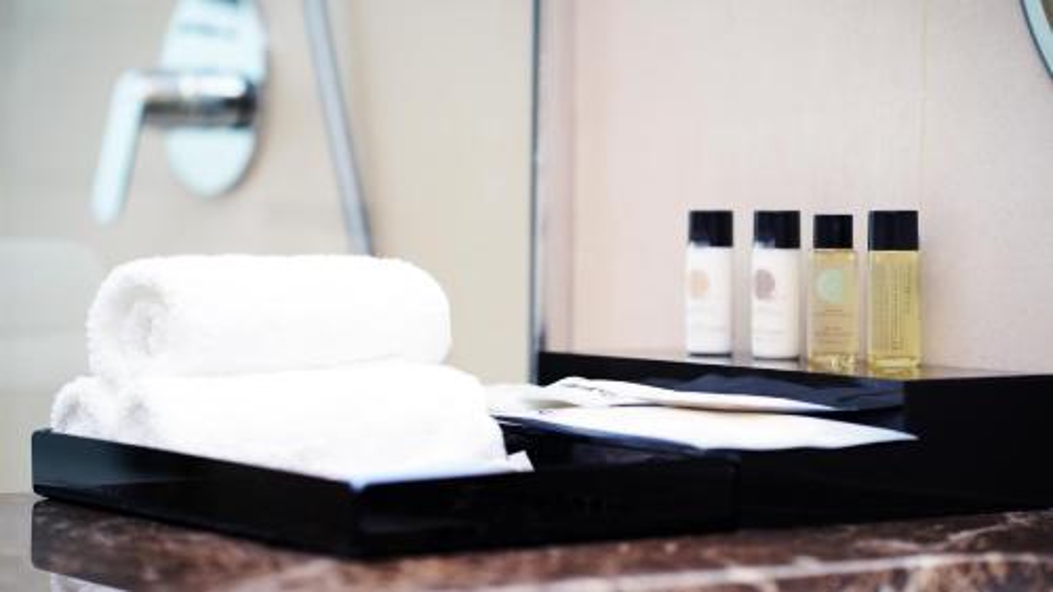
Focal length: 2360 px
The toiletry bottle seen at x=893, y=291 lies at roughly 1.60m from the camera.
The depth at the white towel seen at x=306, y=418 is 1.33m.
Measured from the camera, the white paper seen at x=714, y=428 is 1.39m away.
distance from the shower valve handle seen at x=167, y=114 to the white toiletry bottle seen at x=776, y=285 is roughly 0.57m
Given the shower valve handle seen at x=167, y=114 and the white toiletry bottle seen at x=776, y=285, the farther one from the lens is the shower valve handle.
The range from the camera to the spot at x=156, y=451 is 1.31m.
Judging by eye, the spot at x=464, y=156 is 2.17m from the camera.
The range from the camera to the spot at x=700, y=283 is 1.73m.
